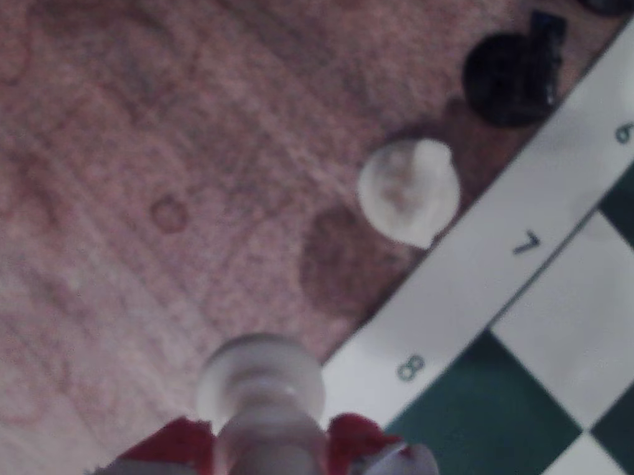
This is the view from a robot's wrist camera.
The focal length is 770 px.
how far away is the spot at pixel x=585, y=28 from the camera in this shot
[A] 9.0 cm [B] 16.3 cm
Answer:
B
Need depth of the spot at pixel x=299, y=251 from the camera.
[A] 12.1 cm [B] 17.0 cm [C] 8.7 cm
Answer:
B
Estimate how far from the lens the spot at pixel x=69, y=117 is.
[A] 58.5 cm [B] 9.1 cm [C] 16.9 cm [D] 31.5 cm
Answer:
C
Tell me how far into the scene the spot at pixel x=107, y=401 sits, measured from the camera.
[A] 9.0 cm [B] 17.4 cm
Answer:
B
What's the camera's distance to the spot at pixel x=172, y=326?
[A] 130.2 cm [B] 66.3 cm [C] 17.2 cm [D] 33.8 cm
Answer:
C
